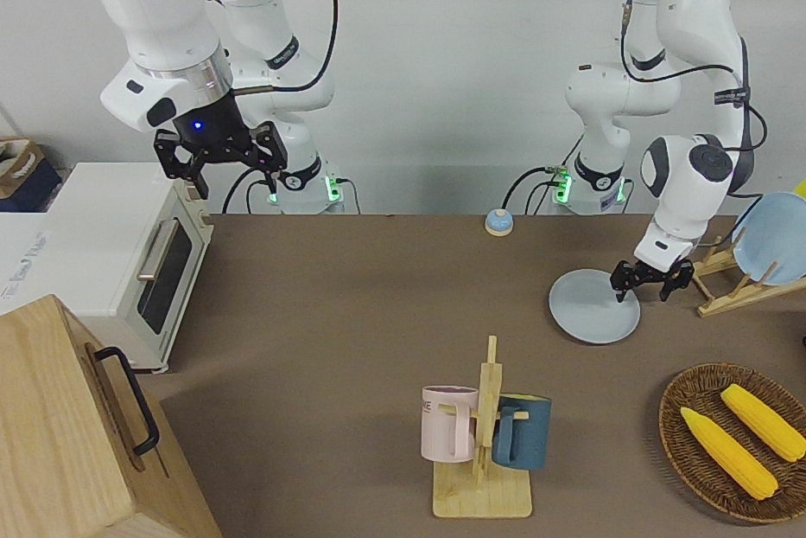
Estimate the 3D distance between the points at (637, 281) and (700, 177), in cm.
25.8
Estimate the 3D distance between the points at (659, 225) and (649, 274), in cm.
12.9
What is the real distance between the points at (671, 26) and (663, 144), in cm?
18.0
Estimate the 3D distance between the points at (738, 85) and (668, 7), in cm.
17.1
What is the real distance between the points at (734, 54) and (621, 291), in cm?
43.7
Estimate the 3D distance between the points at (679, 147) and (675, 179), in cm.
6.2
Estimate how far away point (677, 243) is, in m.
0.897
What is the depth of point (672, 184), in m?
0.852
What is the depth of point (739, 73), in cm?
86.4
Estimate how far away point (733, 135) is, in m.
0.890
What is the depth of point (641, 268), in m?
0.997
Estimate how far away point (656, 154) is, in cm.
88.8
